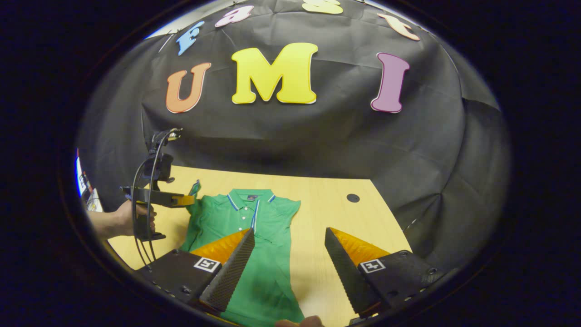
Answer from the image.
depth reading for the spot at x=282, y=181:
0.594 metres
lens-to-spot at x=299, y=127 distance:
0.546 metres
the spot at x=221, y=250-the spot at x=292, y=261 closer to camera:
the spot at x=221, y=250
depth offset the spot at x=217, y=171 relative to the spot at x=262, y=246:
0.318 metres
the spot at x=332, y=183 depth value:
0.590 metres
Euclidean the spot at x=217, y=171–the spot at x=292, y=261:
0.556 metres
